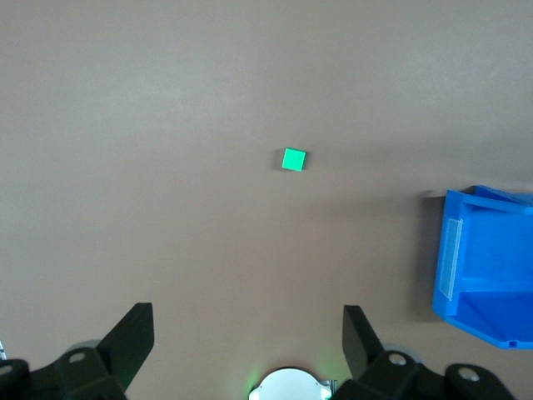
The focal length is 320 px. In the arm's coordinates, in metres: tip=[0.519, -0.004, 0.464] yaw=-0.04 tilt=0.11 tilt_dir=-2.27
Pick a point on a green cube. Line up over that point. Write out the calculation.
Green cube: pixel (293, 159)
Spot straight below the gripper: (279, 194)
Gap right in the picture ≈ 0.026 m
Gap up in the picture ≈ 0.066 m
Picture right, in the arm's axes = (cos(yaw), sin(yaw)) = (cos(-0.04), sin(-0.04)) = (0.999, -0.040)
Picture up, in the arm's axes = (-sin(yaw), cos(yaw)) = (0.040, 0.999)
Move = gap right · picture right + gap up · picture up = 0.026 · (0.999, -0.040) + 0.066 · (0.040, 0.999) = (0.029, 0.065) m
Target = tip + move = (0.519, -0.004) + (0.029, 0.065) = (0.548, 0.061) m
Length of the move = √(0.029² + 0.065²) = 0.071 m
Lined up already (within 0.02 m)? 0.071 ≥ 0.02, so no
